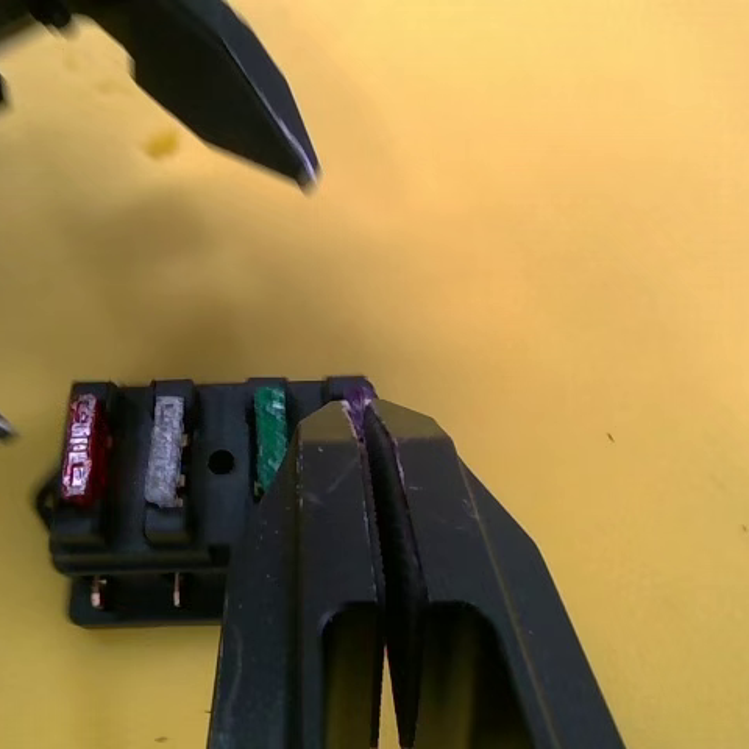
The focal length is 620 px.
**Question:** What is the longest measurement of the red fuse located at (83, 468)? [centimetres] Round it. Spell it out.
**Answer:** Two centimetres.

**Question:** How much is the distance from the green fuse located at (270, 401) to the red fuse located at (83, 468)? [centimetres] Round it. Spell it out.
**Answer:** Four centimetres.

